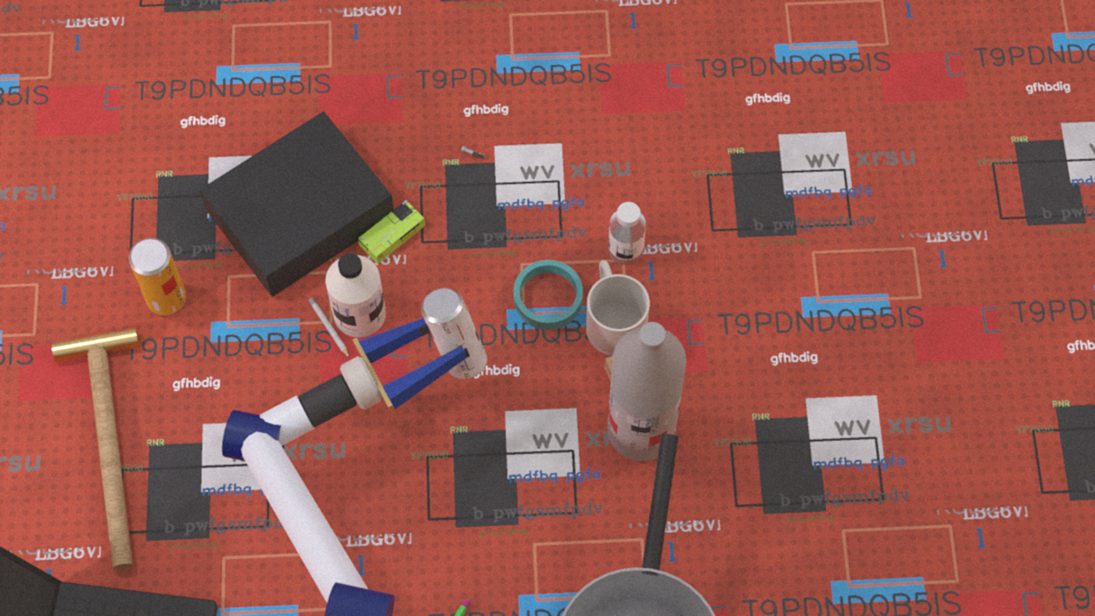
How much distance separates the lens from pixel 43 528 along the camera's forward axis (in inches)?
104.47

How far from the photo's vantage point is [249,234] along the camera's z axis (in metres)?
2.75

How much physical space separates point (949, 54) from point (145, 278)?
3.792 ft

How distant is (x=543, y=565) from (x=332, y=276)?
0.46m

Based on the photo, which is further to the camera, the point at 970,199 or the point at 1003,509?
the point at 970,199

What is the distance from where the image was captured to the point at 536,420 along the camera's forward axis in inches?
106.84

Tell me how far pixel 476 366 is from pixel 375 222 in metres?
0.29

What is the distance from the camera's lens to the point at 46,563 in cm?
263.5

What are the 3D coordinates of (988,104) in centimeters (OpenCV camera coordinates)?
(61.3, -28.3, 290.5)

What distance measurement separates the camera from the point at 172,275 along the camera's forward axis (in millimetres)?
2693

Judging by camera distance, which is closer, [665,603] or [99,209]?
[665,603]

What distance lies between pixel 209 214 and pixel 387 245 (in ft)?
0.83

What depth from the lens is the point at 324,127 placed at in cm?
281.6

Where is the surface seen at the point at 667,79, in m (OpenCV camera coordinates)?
(0.168, -0.320, 2.922)

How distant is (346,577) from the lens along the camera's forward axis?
2.31 metres

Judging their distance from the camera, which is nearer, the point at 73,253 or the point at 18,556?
the point at 18,556

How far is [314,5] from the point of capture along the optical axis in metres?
2.97

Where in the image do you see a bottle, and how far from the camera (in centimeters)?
(356, 295), 265.9 centimeters
